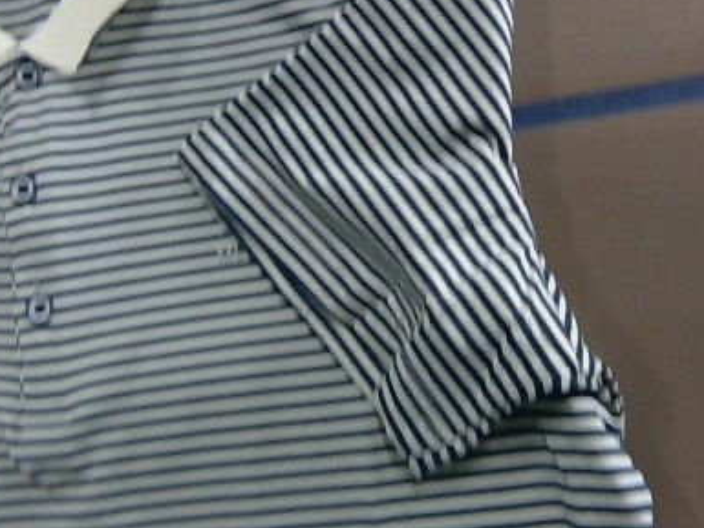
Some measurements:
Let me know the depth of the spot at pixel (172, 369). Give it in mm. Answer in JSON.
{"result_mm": 343}
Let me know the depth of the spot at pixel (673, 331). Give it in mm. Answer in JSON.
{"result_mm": 293}
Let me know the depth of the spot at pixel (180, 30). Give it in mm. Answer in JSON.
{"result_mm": 359}
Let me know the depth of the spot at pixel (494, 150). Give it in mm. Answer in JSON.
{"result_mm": 302}
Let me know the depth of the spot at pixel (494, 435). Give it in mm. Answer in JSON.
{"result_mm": 300}
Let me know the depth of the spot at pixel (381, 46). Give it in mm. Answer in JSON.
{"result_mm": 319}
